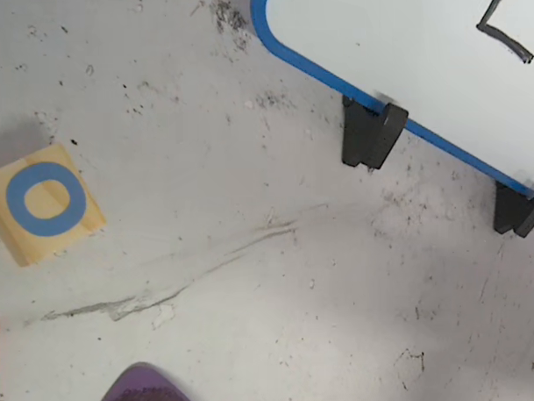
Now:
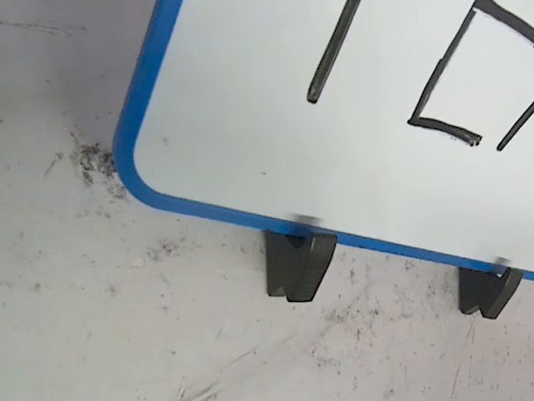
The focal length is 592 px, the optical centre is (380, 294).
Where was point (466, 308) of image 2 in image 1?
[499, 227]
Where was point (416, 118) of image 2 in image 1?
[483, 24]
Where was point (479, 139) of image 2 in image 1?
[531, 58]
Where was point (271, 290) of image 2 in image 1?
[345, 158]
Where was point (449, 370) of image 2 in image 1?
[479, 277]
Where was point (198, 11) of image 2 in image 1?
out of view
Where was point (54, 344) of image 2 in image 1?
[183, 147]
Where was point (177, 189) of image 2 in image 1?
[292, 41]
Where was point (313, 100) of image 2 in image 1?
out of view
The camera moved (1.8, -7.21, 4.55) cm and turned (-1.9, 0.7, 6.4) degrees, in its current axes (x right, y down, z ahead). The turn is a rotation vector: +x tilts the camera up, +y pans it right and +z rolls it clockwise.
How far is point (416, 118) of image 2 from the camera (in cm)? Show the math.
Same point in image 1: (483, 24)
Lens distortion: small, but non-square pixels can throw off triangulation
Depth by eye ~ 24.5 cm
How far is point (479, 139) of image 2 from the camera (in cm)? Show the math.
Same point in image 1: (531, 58)
Lens distortion: small, but non-square pixels can throw off triangulation
Depth by eye ~ 27.2 cm
